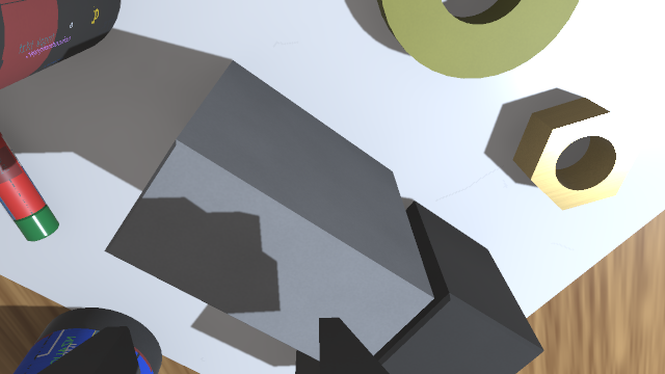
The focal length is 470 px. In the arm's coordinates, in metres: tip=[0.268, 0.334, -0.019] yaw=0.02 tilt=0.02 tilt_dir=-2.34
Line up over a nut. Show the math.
Nut: pixel (591, 168)
Spot straight below the gripper: (238, 298)
Error right in the image ≈ 0.140 m
Error up in the image ≈ 0.001 m
Image right, in the arm's axes = (cos(yaw), sin(yaw)) = (cos(0.02), sin(0.02)) = (1.000, 0.020)
Image up, in the arm's axes = (-sin(yaw), cos(yaw)) = (-0.020, 1.000)
Move = error right × image right + error up × image up = 0.140 × (1.000, 0.020) + 0.001 × (-0.020, 1.000) = (0.140, 0.004) m
New position = tip + move = (0.268, 0.334) + (0.140, 0.004) = (0.408, 0.338) m
Length of the move = √(0.140² + 0.004²) = 0.140 m
Lined up before moving (within 0.02 m)? 0.140 ≥ 0.02, so no
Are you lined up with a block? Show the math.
Block: pixel (458, 314)
Spot straight below the gripper: (238, 298)
Error right in the image ≈ 0.071 m
Error up in the image ≈ -0.025 m
Image right, in the arm's axes = (cos(yaw), sin(yaw)) = (cos(0.02), sin(0.02)) = (1.000, 0.020)
Image up, in the arm's axes = (-sin(yaw), cos(yaw)) = (-0.020, 1.000)
Move = error right × image right + error up × image up = 0.071 × (1.000, 0.020) + (-0.025) × (-0.020, 1.000) = (0.071, -0.024) m
New position = tip + move = (0.268, 0.334) + (0.071, -0.024) = (0.339, 0.310) m
Length of the move = √(0.071² + (-0.024)²) = 0.075 m
Lined up (within 0.02 m)? 0.075 ≥ 0.02, so no
